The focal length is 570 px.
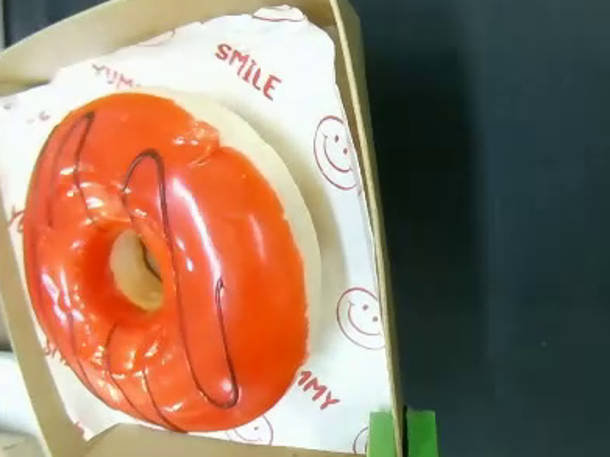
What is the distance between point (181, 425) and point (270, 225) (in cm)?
5.6

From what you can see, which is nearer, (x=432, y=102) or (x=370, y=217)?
(x=370, y=217)

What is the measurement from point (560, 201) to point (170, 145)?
0.120m

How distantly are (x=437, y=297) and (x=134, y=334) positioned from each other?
4.12 inches

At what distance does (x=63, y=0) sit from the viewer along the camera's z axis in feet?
0.760

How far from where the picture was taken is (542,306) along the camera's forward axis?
17.5 cm

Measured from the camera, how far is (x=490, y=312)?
0.183m

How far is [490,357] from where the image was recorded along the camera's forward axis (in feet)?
0.610

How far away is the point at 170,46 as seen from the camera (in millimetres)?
138

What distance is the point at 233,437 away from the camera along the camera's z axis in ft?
0.548

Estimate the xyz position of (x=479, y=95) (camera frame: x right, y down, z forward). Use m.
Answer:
(0.055, -0.043, 0.172)

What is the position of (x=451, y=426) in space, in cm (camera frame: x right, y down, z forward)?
(5.4, 7.3, 19.6)

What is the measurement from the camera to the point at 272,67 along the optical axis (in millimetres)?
127

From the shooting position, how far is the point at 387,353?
119mm

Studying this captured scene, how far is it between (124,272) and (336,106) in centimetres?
6.9

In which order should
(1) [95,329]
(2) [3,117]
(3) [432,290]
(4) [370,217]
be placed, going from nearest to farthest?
(4) [370,217] → (1) [95,329] → (2) [3,117] → (3) [432,290]

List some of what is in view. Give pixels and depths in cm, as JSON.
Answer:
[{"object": "tray", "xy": [515, 209], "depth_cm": 17.4}]

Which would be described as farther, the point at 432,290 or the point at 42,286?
the point at 432,290
